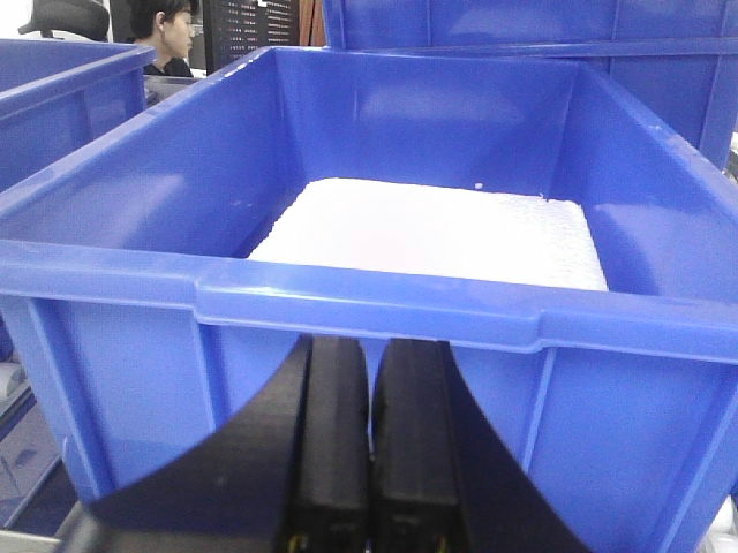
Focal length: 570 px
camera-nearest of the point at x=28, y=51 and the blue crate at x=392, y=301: blue crate at x=392, y=301
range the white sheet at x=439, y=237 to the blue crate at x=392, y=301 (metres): 0.263
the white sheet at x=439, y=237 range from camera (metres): 0.442
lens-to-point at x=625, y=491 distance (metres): 0.245
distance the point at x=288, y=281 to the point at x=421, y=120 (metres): 0.475
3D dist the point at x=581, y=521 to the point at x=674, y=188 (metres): 0.186
